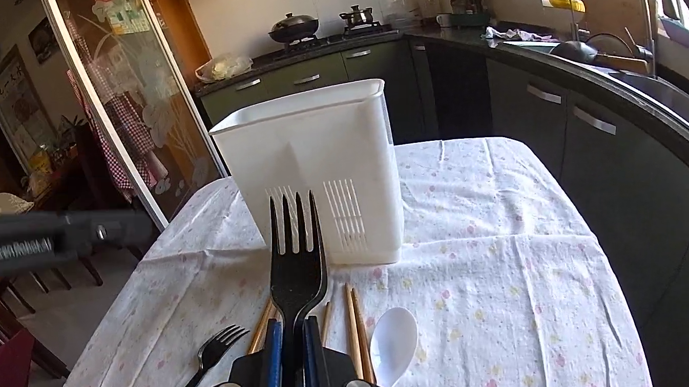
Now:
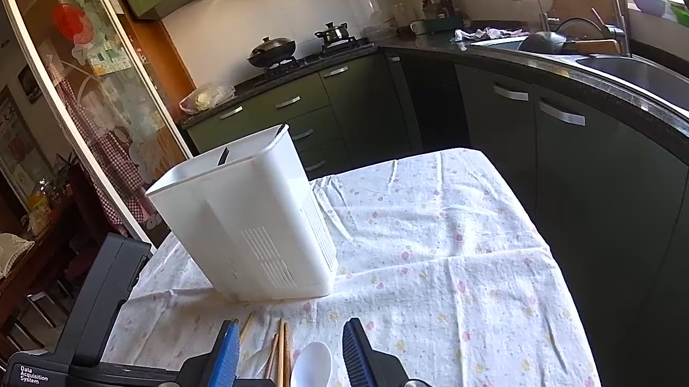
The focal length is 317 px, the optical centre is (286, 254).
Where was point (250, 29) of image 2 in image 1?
[272, 4]
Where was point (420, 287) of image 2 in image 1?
[491, 260]
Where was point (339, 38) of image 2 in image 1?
[364, 21]
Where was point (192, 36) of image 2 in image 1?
[212, 6]
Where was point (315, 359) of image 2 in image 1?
[398, 326]
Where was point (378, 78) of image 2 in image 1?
[399, 65]
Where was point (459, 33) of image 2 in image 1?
[490, 30]
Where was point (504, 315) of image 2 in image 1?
[567, 292]
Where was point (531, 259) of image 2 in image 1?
[584, 245]
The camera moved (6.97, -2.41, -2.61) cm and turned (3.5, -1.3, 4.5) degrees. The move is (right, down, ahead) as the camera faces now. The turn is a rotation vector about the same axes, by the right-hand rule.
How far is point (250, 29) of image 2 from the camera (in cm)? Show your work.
Same point in image 1: (272, 4)
Lens distortion: too large to triangulate
Estimated depth: about 182.8 cm
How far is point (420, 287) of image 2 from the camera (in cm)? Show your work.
Same point in image 1: (491, 260)
Lens distortion: too large to triangulate
Estimated depth: about 26.2 cm
